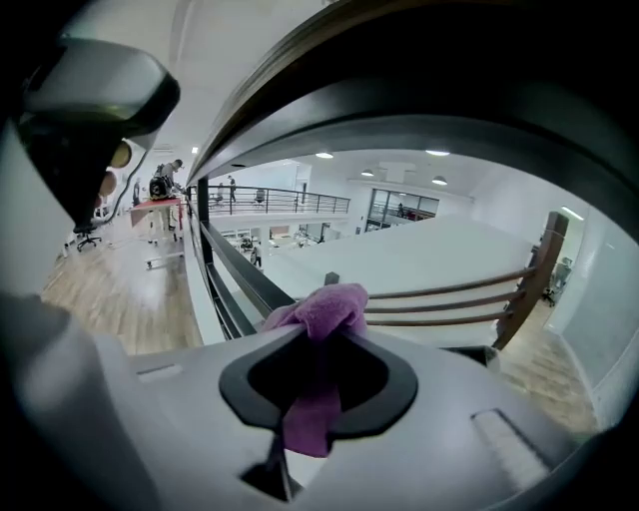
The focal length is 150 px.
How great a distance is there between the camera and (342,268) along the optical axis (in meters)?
1.958

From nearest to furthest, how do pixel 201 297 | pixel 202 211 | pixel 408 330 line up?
pixel 202 211 < pixel 201 297 < pixel 408 330

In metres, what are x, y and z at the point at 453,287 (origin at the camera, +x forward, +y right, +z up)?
(1.063, 1.154, -0.322)

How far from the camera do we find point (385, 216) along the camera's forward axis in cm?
733.4

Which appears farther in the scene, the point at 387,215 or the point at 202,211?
the point at 387,215

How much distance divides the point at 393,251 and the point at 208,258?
152.2cm

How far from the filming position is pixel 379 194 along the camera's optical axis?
735.7 centimetres

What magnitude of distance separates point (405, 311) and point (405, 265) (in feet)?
1.609

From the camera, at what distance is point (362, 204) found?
7.740 m

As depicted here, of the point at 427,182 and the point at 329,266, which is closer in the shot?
the point at 329,266

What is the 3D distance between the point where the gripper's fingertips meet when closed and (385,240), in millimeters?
1565

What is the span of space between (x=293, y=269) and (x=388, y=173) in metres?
5.133

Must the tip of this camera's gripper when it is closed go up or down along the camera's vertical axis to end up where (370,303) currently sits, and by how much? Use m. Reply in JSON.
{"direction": "down", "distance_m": 0.573}

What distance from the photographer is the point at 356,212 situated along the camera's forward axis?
316.99 inches

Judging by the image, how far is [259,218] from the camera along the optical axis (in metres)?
4.590

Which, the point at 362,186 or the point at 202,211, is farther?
the point at 362,186

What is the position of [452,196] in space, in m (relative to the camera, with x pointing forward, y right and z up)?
(4.700, 5.177, 2.233)

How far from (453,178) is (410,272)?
5.660 metres

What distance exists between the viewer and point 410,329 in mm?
1355

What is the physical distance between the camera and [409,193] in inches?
235.32

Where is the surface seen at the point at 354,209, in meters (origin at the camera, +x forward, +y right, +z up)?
(8.085, 1.749, 2.383)

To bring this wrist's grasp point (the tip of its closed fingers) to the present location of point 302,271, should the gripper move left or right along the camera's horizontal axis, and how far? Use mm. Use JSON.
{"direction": "left", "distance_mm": 367}

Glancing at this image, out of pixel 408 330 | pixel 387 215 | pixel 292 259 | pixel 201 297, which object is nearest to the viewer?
pixel 201 297

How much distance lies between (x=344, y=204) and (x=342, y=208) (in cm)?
25.7

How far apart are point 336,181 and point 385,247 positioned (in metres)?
6.637

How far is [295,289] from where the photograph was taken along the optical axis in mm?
2788

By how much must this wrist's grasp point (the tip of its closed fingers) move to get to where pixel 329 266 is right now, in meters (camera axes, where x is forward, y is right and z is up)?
(2.001, 0.098, -0.163)
